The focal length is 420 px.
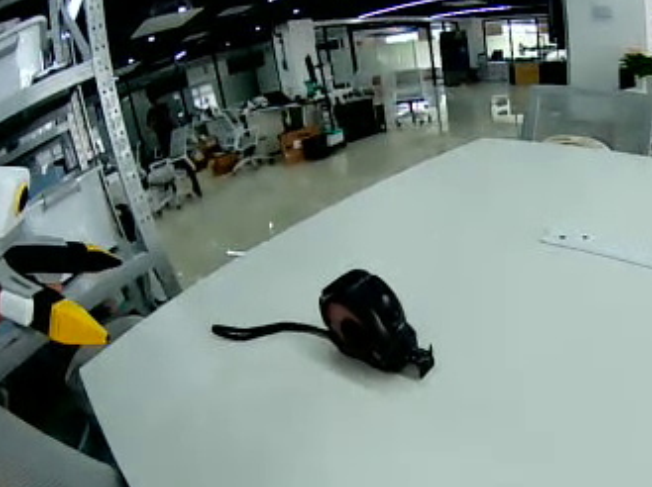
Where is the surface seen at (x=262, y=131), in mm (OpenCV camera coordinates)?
(-932, -1563, 5706)

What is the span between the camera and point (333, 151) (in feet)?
17.310

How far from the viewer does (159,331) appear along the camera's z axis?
0.587 meters

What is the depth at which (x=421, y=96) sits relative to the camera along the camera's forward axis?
224.80 inches

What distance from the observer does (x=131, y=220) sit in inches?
42.20

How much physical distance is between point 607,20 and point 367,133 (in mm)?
3537

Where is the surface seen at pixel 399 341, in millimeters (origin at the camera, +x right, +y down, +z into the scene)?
(65, 88, 366)

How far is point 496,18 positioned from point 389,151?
125.55 inches

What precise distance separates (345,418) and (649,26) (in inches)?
222.72

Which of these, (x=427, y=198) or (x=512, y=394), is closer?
(x=512, y=394)

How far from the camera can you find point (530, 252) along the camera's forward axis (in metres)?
0.520

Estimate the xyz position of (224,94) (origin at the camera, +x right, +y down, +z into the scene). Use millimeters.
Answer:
(-1700, -2393, 6312)

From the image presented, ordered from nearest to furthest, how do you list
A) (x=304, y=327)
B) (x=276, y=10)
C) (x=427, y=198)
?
(x=304, y=327), (x=427, y=198), (x=276, y=10)

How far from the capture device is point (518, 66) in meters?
5.347

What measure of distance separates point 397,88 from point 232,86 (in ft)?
8.482

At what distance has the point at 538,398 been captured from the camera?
0.297m

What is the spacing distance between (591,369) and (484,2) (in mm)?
6823

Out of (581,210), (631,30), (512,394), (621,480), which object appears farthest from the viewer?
(631,30)

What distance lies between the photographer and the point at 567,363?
1.058 feet

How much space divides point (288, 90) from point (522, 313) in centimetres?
626.2

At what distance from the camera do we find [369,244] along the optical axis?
657 millimetres

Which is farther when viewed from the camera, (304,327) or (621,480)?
(304,327)

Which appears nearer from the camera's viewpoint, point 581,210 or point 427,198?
point 581,210
